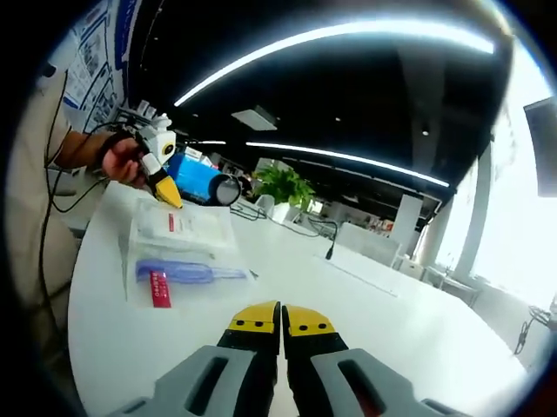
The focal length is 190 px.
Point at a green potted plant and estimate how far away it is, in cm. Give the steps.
Location: (283, 187)
Edge pixels: (266, 168), (294, 205)
Size in pixels = √((294 - 266)² + (205 - 168)²) = 46 px
Real size ≈ 25.5 cm
Distance = focal length × real size / size in pixels = 190 × 25.5 / 46 = 105.3 cm
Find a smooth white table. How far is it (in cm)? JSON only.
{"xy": [409, 330], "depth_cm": 21.2}
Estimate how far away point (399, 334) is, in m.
0.20
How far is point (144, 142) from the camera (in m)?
0.20
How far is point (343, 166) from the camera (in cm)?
479.1
